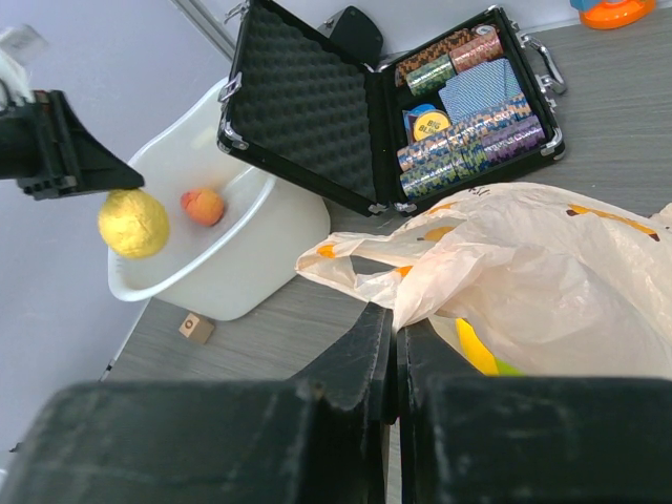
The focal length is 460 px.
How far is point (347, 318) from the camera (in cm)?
55.0
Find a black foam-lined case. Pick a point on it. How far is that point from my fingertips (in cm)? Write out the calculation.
Where the fingertips would meet: at (393, 304), depth ~ 14.9 cm
Black foam-lined case: at (312, 118), depth ~ 55.6 cm
Forward = object depth - fingertip depth = 55.6 - 14.9 = 40.7 cm
Right of the fingertips ~ -10.8 cm
Down from the fingertips ~ -18.3 cm
Total distance = sqrt(forward**2 + right**2 + down**2) = sqrt(40.7**2 + (-10.8)**2 + (-18.3)**2) = 45.9 cm
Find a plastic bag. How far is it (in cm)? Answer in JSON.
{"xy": [549, 307], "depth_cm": 15.7}
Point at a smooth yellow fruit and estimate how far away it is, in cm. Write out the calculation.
Location: (132, 217)
Edge pixels: (131, 190), (135, 258)
Span in pixels = sqrt((135 - 131)**2 + (258 - 190)**2) = 68 px
Actual span ~ 7.7 cm
Depth = focal length * actual span / span in pixels = 460 * 7.7 / 68 = 52.1 cm
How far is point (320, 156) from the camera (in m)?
0.526
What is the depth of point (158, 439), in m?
0.032
